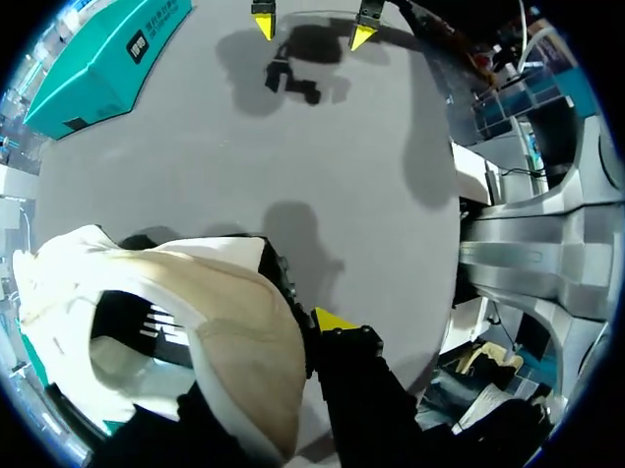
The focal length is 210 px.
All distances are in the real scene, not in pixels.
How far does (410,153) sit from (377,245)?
17.0cm

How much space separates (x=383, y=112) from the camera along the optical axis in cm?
29.8

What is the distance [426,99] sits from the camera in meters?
0.324

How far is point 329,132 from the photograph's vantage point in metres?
0.278

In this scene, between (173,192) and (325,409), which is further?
(325,409)

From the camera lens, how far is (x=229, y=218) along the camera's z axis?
250 millimetres

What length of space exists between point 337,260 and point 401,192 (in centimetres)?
14.8

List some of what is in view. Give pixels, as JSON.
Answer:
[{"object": "white shoe", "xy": [195, 323]}]

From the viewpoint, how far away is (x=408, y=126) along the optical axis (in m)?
0.310

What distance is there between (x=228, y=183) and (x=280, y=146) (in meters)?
0.084

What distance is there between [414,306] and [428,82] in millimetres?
484

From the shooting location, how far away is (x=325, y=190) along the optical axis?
0.277 m

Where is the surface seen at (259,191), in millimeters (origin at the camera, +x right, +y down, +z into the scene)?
(-68, -55, 258)

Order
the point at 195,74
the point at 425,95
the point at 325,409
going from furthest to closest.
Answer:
the point at 425,95 > the point at 325,409 > the point at 195,74

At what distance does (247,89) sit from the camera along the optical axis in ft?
0.820

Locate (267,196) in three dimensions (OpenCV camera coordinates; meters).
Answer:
(-0.058, -0.049, 0.260)

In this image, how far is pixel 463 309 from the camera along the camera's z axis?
2.055 ft
